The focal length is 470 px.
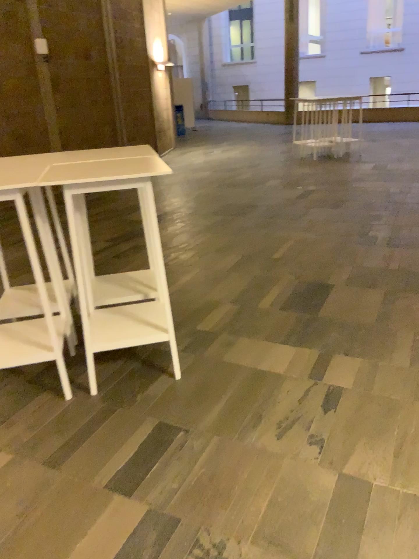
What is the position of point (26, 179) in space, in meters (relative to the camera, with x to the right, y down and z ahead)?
(-0.87, -0.45, 2.23)

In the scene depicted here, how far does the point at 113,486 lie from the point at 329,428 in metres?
1.01

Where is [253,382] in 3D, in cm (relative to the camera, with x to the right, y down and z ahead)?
(25, 60, 257)

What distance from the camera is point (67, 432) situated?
229 centimetres

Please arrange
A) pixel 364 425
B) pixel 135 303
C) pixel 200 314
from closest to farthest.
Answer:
1. pixel 364 425
2. pixel 135 303
3. pixel 200 314

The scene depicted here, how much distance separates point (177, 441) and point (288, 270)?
221 cm

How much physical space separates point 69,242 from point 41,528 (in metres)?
1.43

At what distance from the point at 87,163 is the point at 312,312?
1.83 metres

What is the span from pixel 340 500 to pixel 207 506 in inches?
20.3

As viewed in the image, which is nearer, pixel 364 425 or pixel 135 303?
pixel 364 425

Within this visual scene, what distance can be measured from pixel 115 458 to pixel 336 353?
1.41 metres

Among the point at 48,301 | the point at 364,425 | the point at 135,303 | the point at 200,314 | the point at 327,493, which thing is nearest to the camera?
the point at 327,493

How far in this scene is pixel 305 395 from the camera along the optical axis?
95.7 inches

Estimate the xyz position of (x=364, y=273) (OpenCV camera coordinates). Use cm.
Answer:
(131, 0, 393)

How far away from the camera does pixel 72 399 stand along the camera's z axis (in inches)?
99.9

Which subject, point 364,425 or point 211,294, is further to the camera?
point 211,294

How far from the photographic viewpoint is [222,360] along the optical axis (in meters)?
2.81

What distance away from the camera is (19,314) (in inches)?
117

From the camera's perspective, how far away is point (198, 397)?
8.11 ft

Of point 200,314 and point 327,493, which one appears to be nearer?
point 327,493

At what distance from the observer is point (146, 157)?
247cm

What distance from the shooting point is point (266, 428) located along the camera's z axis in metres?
2.22

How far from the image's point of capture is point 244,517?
176 cm
